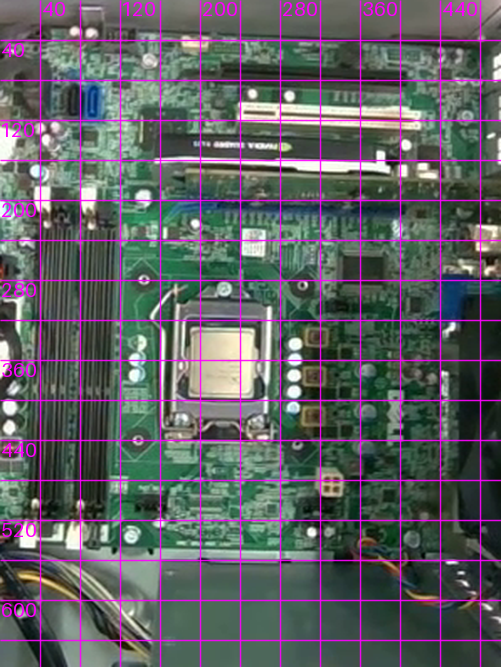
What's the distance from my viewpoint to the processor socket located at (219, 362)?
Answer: 31.2cm
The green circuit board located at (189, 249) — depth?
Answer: 31.3cm
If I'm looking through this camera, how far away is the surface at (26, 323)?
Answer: 30.7cm
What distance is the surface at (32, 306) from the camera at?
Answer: 30.7cm
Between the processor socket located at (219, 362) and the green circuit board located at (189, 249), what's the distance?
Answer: 5.5cm
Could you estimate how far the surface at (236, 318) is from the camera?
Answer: 31.2cm
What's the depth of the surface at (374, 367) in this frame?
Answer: 31.7cm
